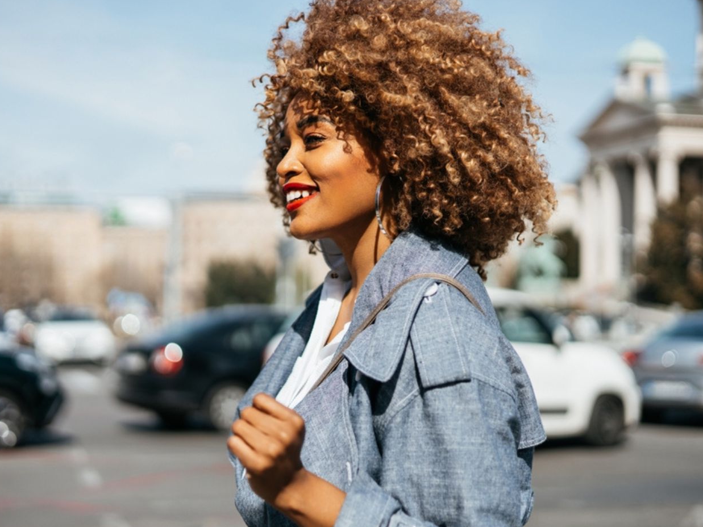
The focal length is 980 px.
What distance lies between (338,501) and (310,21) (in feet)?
3.32

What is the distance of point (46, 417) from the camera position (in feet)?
35.7

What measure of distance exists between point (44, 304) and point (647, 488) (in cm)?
6706

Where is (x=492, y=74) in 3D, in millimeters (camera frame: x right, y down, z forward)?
(258, -348, 1813)

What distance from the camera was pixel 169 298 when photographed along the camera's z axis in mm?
40423

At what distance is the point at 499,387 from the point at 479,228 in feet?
1.39

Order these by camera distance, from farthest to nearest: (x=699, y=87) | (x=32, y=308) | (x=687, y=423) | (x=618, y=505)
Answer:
(x=32, y=308) > (x=699, y=87) > (x=687, y=423) > (x=618, y=505)

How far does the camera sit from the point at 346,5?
194 cm

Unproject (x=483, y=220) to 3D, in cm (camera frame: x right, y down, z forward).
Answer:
(24, -8, 177)

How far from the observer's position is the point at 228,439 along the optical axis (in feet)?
4.50

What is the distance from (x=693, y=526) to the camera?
6.98m

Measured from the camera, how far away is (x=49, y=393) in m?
10.9

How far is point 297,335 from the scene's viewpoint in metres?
2.10

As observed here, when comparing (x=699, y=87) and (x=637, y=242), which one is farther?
(x=637, y=242)

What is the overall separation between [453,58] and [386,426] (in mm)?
700

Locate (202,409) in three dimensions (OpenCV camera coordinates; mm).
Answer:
(-1894, 1847, 12395)

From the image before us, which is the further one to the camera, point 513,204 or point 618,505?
point 618,505

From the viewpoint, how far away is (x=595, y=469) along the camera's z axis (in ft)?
32.0

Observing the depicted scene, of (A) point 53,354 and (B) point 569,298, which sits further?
(B) point 569,298

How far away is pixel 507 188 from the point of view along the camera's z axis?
5.86 ft

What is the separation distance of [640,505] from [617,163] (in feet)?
236

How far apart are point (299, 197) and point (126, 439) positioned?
1045 centimetres

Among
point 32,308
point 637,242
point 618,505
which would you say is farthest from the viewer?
point 637,242
